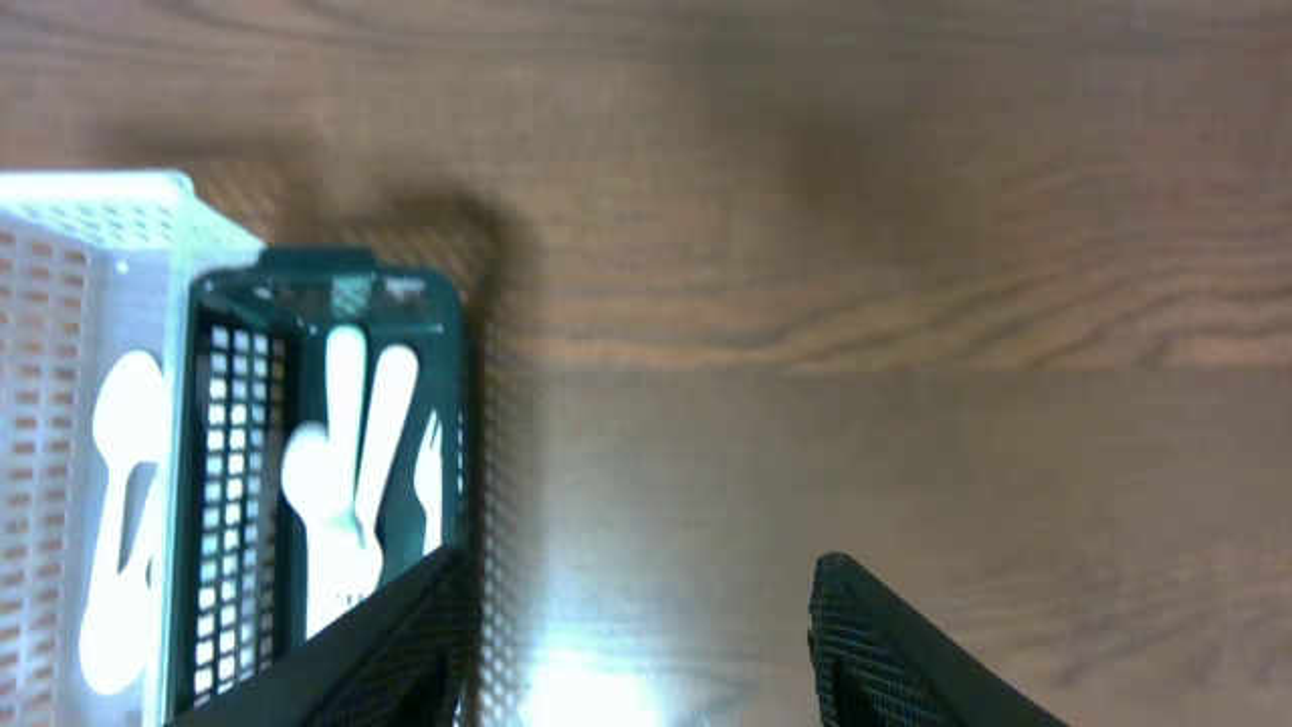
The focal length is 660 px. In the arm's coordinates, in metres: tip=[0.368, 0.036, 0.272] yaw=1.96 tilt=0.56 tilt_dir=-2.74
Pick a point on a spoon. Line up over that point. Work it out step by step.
Spoon: at (132, 406)
Where the gripper would land: (644, 485)
Gap right in the image ≈ -0.294 m
Gap up in the image ≈ 0.042 m
Image right, in the arm's axes = (cos(yaw), sin(yaw)) = (cos(1.96), sin(1.96)) = (-0.379, 0.925)
Image up, in the arm's axes = (-sin(yaw), cos(yaw)) = (-0.925, -0.379)
Move = gap right × image right + gap up × image up = -0.294 × (-0.379, 0.925) + 0.042 × (-0.925, -0.379) = (0.073, -0.288) m
Target = tip + move = (0.368, 0.036) + (0.073, -0.288) = (0.441, -0.252) m
Length of the move = √(0.073² + (-0.288)²) = 0.297 m
Lined up before the move (within 0.02 m)? 0.297 ≥ 0.02, so no
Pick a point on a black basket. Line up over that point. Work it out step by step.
Black basket: at (267, 309)
Where the gripper would land: (644, 485)
Gap right in the image ≈ -0.195 m
Gap up in the image ≈ 0.091 m
Image right, in the arm's axes = (cos(yaw), sin(yaw)) = (cos(1.96), sin(1.96)) = (-0.379, 0.925)
Image up, in the arm's axes = (-sin(yaw), cos(yaw)) = (-0.925, -0.379)
Move = gap right × image right + gap up × image up = -0.195 × (-0.379, 0.925) + 0.091 × (-0.925, -0.379) = (-0.010, -0.215) m
Target = tip + move = (0.368, 0.036) + (-0.010, -0.215) = (0.358, -0.179) m
Length of the move = √((-0.010)² + (-0.215)²) = 0.215 m
Lined up before the move (within 0.02 m)? 0.215 ≥ 0.02, so no
